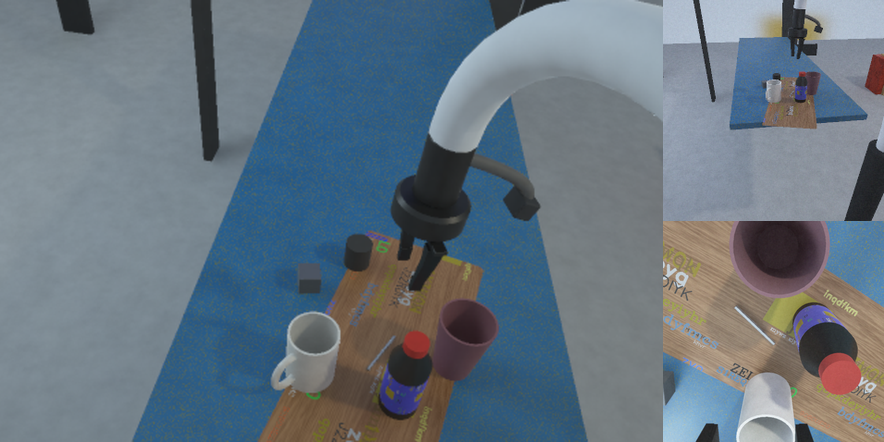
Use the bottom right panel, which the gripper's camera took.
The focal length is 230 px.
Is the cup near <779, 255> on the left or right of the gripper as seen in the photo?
Right, judging by the image.
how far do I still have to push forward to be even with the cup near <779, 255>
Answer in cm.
18.0 centimeters ahead.
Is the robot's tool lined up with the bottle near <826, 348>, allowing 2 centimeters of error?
No
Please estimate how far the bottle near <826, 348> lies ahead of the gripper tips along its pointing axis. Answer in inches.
2.9 inches forward.
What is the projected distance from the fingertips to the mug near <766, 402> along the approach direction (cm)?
Close to 12.3 centimeters.
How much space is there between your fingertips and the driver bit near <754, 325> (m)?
Roughly 0.184 meters.
